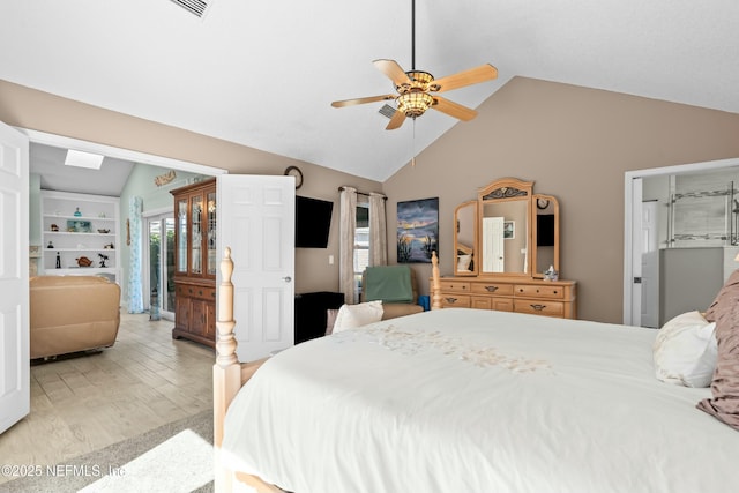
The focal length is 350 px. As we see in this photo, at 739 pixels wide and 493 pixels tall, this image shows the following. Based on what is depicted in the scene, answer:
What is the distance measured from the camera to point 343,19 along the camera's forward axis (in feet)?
9.10

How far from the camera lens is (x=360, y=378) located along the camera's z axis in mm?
1231

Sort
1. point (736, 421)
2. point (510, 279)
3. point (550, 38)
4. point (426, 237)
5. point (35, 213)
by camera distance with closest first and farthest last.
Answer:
1. point (736, 421)
2. point (550, 38)
3. point (510, 279)
4. point (426, 237)
5. point (35, 213)

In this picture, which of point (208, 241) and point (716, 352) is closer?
point (716, 352)

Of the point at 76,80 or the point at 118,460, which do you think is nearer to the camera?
the point at 118,460

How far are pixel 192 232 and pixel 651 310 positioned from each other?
246 inches

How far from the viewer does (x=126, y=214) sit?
777cm

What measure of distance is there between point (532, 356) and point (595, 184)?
3145 millimetres

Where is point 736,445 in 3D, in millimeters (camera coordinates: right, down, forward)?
(815, 441, 780)

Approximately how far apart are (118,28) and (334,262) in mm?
3359

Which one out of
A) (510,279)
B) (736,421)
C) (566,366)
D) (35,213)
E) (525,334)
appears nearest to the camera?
(736,421)

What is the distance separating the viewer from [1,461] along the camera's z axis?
2.01 m

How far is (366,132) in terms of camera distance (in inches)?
173

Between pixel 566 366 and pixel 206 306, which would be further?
pixel 206 306

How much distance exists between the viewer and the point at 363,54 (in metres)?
3.17

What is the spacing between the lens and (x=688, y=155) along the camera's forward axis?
3.26 m

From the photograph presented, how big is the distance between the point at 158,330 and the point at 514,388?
570 cm

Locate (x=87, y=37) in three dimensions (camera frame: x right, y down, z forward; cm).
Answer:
(-193, -143, 240)

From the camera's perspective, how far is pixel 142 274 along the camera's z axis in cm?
696

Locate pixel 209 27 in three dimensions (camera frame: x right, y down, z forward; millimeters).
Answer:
(-1166, -1600, 2561)

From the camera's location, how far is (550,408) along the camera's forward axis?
3.17 feet

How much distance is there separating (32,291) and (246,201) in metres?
2.34

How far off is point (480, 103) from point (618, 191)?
6.34 ft
